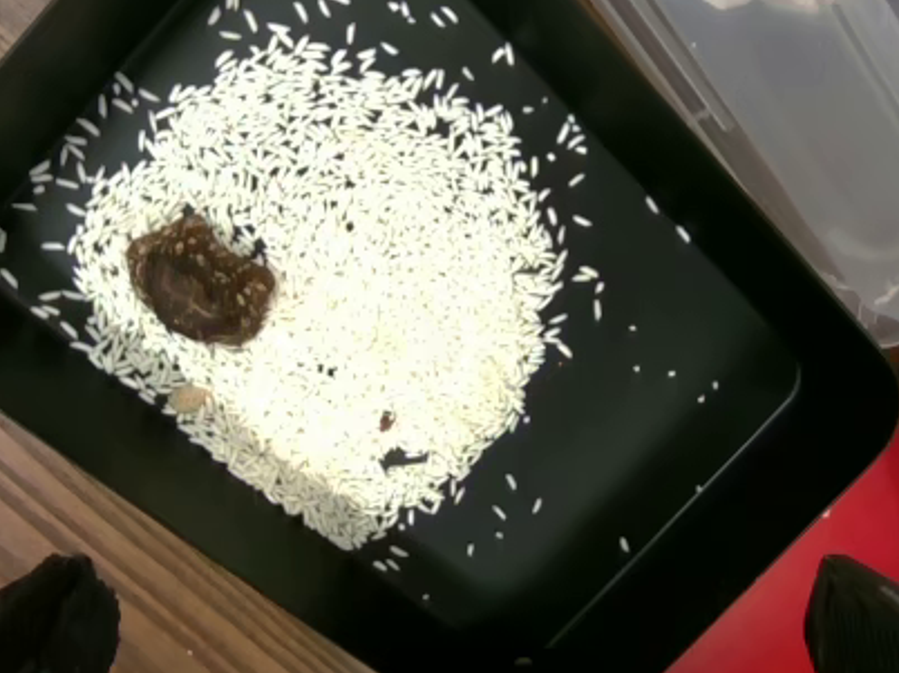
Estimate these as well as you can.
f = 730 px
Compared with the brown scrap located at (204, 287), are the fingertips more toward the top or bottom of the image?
The fingertips are nearer the bottom of the image than the brown scrap located at (204, 287).
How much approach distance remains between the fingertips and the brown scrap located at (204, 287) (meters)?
0.134 meters from the fingertips.
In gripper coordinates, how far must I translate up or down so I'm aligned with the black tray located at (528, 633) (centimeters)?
You'd move 15.8 centimeters down.
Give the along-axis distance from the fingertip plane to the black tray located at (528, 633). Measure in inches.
Roughly 5.3 inches.
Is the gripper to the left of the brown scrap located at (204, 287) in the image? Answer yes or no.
No
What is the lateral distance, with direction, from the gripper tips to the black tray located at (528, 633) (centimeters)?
About 2.6 centimeters right.
